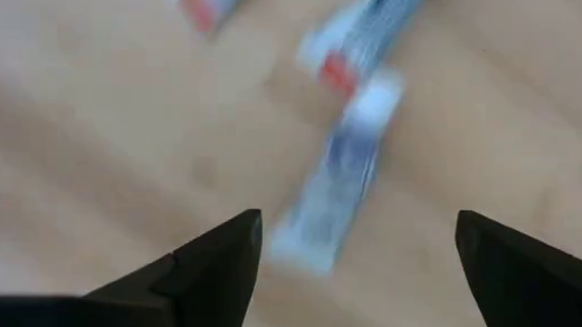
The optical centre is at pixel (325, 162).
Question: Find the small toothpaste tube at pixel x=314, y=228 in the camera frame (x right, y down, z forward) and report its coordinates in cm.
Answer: (-0.5, 3.1, 17.2)

